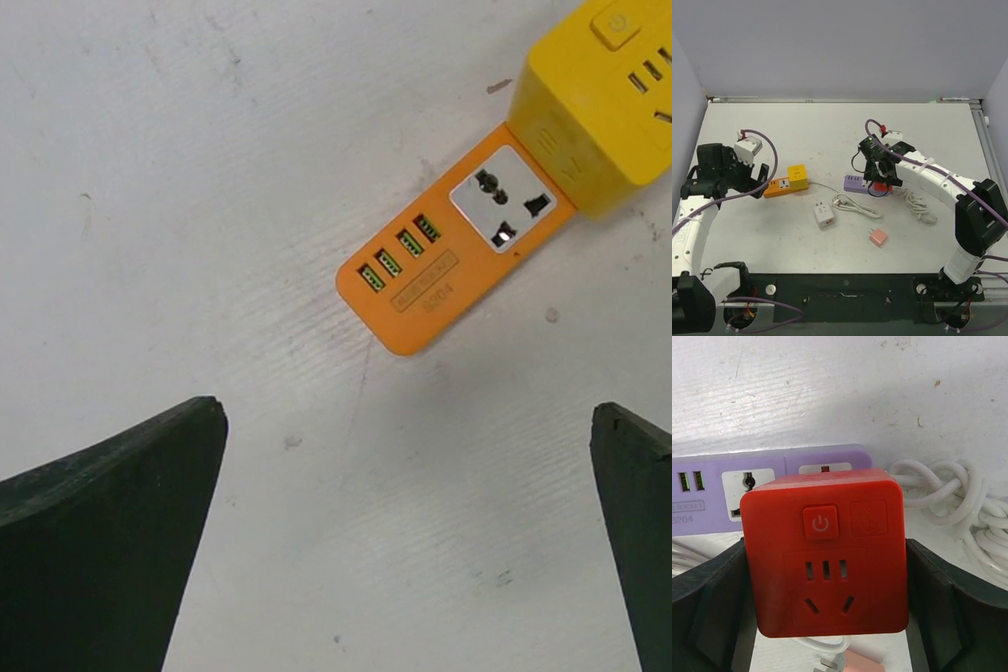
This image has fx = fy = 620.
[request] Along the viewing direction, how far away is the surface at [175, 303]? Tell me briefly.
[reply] The camera is separated from the surface at [175, 303] by 312 millimeters.
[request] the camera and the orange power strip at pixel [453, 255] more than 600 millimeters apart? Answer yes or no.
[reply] No.
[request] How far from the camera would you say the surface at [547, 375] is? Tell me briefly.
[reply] The range from the camera to the surface at [547, 375] is 281 millimeters.
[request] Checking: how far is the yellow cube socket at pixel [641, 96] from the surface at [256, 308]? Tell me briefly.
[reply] Straight-line distance, the yellow cube socket at pixel [641, 96] to the surface at [256, 308]: 189 millimeters.
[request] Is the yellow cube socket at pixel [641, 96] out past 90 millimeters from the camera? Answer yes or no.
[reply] Yes.
